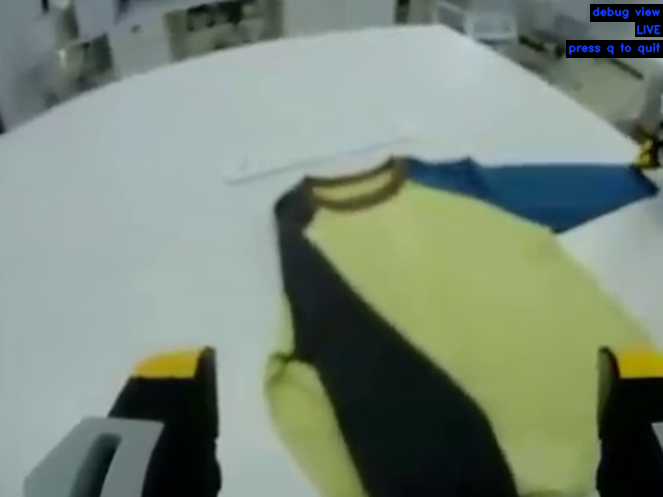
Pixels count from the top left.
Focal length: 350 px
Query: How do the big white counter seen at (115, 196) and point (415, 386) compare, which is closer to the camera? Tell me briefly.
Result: Looks like point (415, 386).
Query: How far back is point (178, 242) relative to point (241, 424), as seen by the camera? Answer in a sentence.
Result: My estimate is 12.9 cm.
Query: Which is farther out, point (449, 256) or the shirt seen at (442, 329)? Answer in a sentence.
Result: Point (449, 256) is further away.
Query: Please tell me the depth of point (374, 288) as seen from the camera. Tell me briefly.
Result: Depth: 32.9 cm.
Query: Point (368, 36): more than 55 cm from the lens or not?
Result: Yes
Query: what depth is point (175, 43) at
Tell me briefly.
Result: 199.3 cm from the camera.
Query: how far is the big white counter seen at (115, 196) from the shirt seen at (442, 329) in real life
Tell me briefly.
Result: Roughly 47.4 cm in a straight line.
